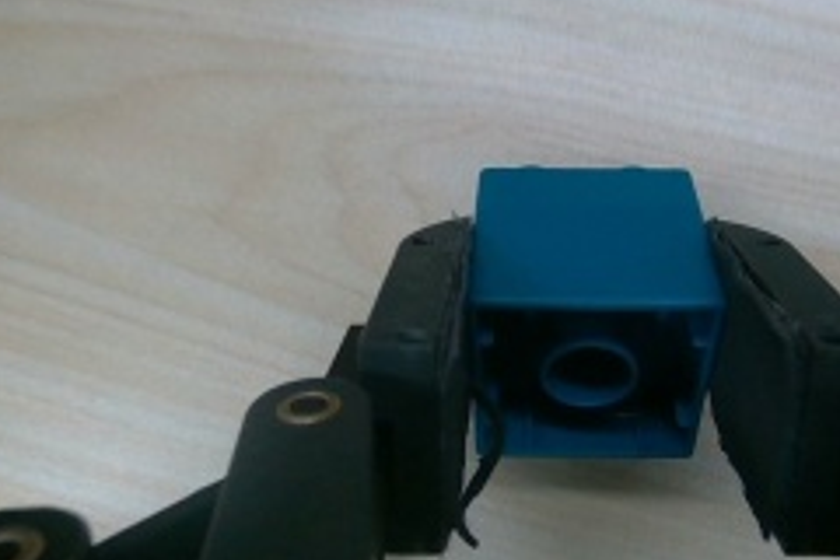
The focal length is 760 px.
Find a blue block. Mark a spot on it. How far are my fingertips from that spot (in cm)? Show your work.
Where the fingertips would meet: pixel (583, 275), depth ≈ 11.2 cm
Blue block: pixel (593, 288), depth ≈ 8.9 cm
Ahead = object depth − fingertip depth = 8.9 − 11.2 = -2.3 cm
Right of the fingertips ≈ -0.1 cm
Down from the fingertips ≈ 0.0 cm
Total distance = √(ahead² + right² + down²) = √((-2.3)² + (-0.1)² + 0.0²) = 2.3 cm
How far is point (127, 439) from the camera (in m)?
0.127
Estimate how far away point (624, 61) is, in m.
0.136
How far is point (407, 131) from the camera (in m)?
0.135
